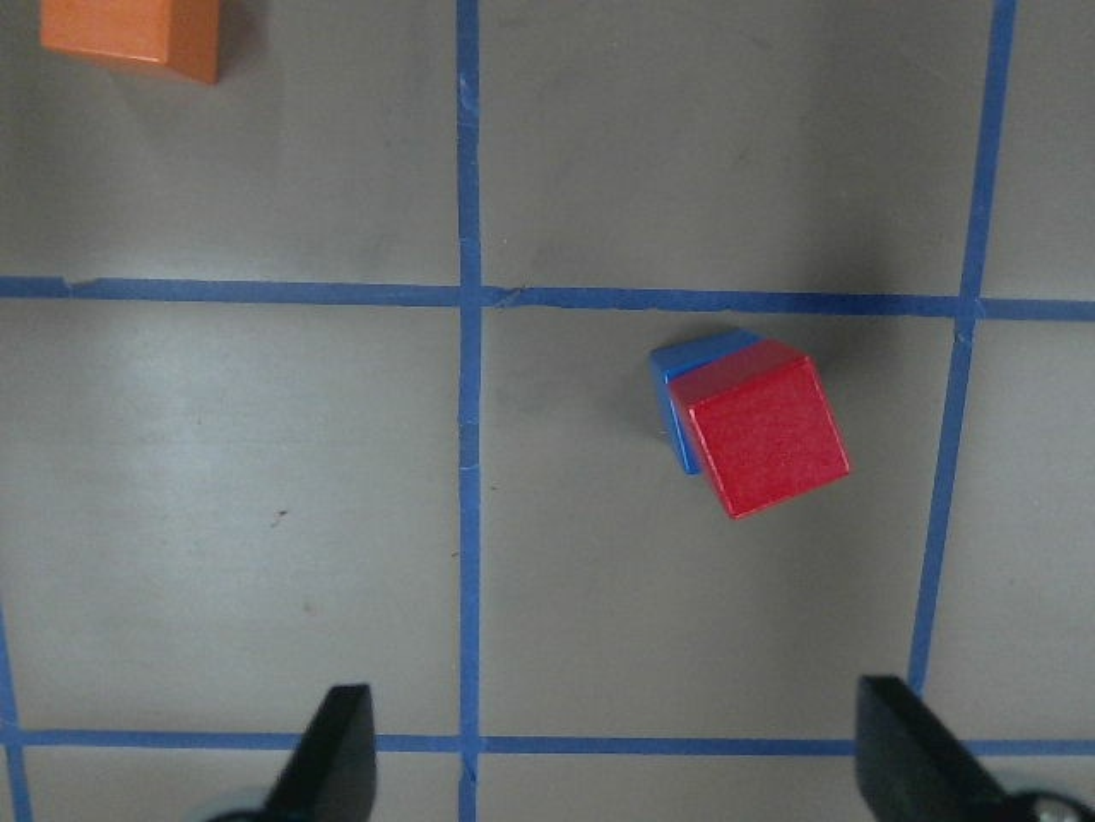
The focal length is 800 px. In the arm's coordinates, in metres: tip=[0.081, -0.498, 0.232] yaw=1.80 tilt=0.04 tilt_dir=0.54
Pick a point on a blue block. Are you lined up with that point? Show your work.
Blue block: at (686, 363)
Going straight down, the gripper lands at: (569, 455)
Error right in the image ≈ 0.049 m
Error up in the image ≈ 0.048 m
Image right, in the arm's axes = (cos(yaw), sin(yaw)) = (cos(1.80), sin(1.80)) = (-0.227, 0.974)
Image up, in the arm's axes = (-sin(yaw), cos(yaw)) = (-0.974, -0.227)
Move = error right × image right + error up × image up = 0.049 × (-0.227, 0.974) + 0.048 × (-0.974, -0.227) = (-0.058, 0.037) m
New position = tip + move = (0.081, -0.498) + (-0.058, 0.037) = (0.023, -0.461) m
Distance to move = √((-0.058)² + 0.037²) = 0.069 m
Lined up (within 0.02 m)? 0.069 ≥ 0.02, so no
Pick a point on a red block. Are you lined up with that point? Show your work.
Red block: at (767, 428)
Going straight down, the gripper lands at: (569, 455)
Error right in the image ≈ 0.070 m
Error up in the image ≈ 0.028 m
Image right, in the arm's axes = (cos(yaw), sin(yaw)) = (cos(1.80), sin(1.80)) = (-0.227, 0.974)
Image up, in the arm's axes = (-sin(yaw), cos(yaw)) = (-0.974, -0.227)
Move = error right × image right + error up × image up = 0.070 × (-0.227, 0.974) + 0.028 × (-0.974, -0.227) = (-0.043, 0.062) m
New position = tip + move = (0.081, -0.498) + (-0.043, 0.062) = (0.038, -0.436) m
Distance to move = √((-0.043)² + 0.062²) = 0.075 m
Lined up (within 0.02 m)? 0.075 ≥ 0.02, so no
